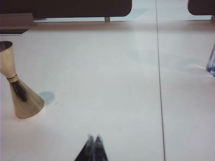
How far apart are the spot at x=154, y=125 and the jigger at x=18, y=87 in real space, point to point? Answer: roughly 8.9 inches
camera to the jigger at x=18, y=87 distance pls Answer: roughly 9.9 inches
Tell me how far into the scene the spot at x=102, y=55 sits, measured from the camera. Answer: roughly 17.0 inches
